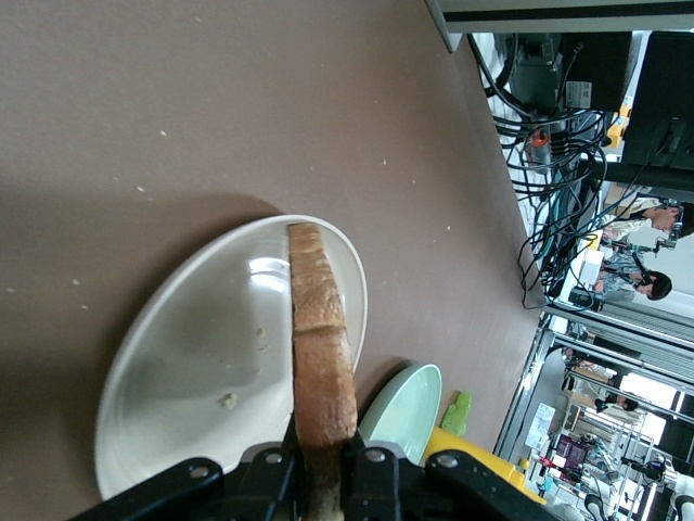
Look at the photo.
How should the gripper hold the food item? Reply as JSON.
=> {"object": "bread", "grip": "gentle", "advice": "hold it lightly to avoid crushing it"}
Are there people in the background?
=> Yes, there are.
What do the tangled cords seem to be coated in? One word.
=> Plastic
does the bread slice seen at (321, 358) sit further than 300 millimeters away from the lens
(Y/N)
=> N
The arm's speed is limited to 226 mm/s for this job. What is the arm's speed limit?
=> The arm's speed limit is 226 mm/s.
